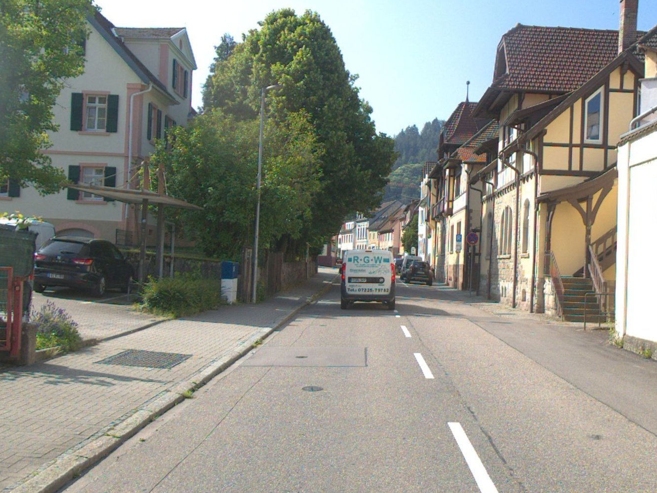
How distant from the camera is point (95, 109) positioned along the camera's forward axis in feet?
128

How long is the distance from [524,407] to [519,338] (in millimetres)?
8611

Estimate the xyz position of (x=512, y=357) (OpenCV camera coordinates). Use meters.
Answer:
(3.16, 1.81, 13.53)

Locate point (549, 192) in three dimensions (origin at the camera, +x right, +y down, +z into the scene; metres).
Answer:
(7.19, -1.67, 25.73)

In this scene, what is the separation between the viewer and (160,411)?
8.01 meters

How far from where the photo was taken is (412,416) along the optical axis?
7.96 meters

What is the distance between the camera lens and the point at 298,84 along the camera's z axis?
41583 millimetres

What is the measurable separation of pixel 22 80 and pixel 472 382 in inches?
925

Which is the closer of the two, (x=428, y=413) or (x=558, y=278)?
(x=428, y=413)

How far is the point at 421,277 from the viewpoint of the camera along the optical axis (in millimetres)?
55949

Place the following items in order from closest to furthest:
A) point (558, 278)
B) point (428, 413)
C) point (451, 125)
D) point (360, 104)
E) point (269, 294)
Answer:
point (428, 413)
point (558, 278)
point (269, 294)
point (360, 104)
point (451, 125)

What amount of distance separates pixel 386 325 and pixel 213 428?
39.7 feet

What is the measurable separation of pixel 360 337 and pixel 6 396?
9049 millimetres

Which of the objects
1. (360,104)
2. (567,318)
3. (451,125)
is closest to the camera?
(567,318)

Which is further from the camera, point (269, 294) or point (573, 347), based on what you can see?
point (269, 294)

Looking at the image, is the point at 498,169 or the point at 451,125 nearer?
the point at 498,169

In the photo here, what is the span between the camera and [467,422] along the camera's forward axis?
7587 millimetres

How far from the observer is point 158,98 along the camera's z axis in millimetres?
41196

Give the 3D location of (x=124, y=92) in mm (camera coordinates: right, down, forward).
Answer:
(-9579, -6912, 38493)

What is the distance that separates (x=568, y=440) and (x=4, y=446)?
4.67 meters

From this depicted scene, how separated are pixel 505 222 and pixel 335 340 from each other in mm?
19746

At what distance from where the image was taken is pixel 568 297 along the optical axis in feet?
80.1

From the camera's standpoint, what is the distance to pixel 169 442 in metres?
6.83
